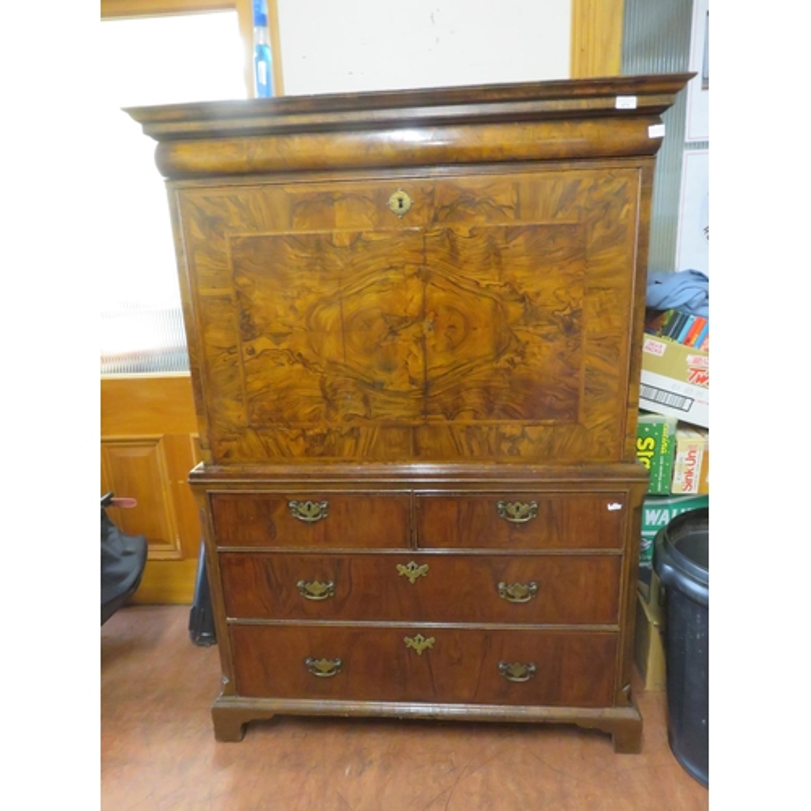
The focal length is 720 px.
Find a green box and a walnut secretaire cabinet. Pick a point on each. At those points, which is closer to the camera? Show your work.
Green box: pixel (657, 450), depth ≈ 194.3 cm
Walnut secretaire cabinet: pixel (420, 396), depth ≈ 164.3 cm
Comparison: 164.3 < 194.3
Closer to the camera: walnut secretaire cabinet
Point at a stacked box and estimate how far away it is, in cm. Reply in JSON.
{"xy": [675, 380], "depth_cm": 192.7}
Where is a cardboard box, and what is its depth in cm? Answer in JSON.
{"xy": [649, 644], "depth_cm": 197.8}
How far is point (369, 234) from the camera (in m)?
1.563
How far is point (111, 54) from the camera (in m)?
2.053
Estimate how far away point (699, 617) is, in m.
1.650
